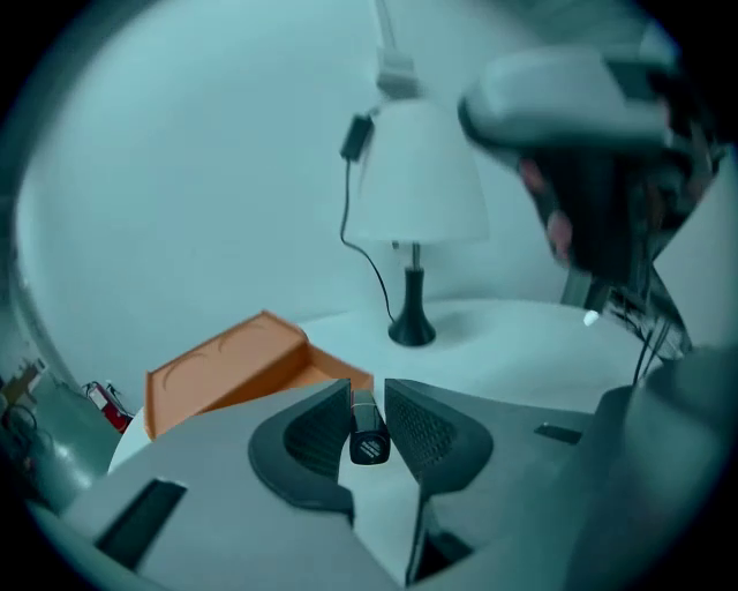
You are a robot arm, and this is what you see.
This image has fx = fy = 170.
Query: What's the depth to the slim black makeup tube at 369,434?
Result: The z-distance from the camera to the slim black makeup tube at 369,434 is 8.3 centimeters.
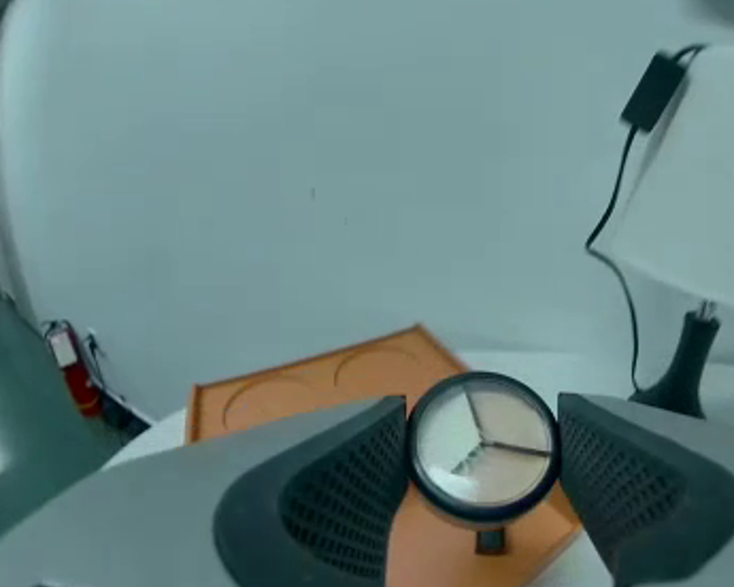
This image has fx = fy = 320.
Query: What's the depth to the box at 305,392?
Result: The z-distance from the camera to the box at 305,392 is 30.6 centimeters.
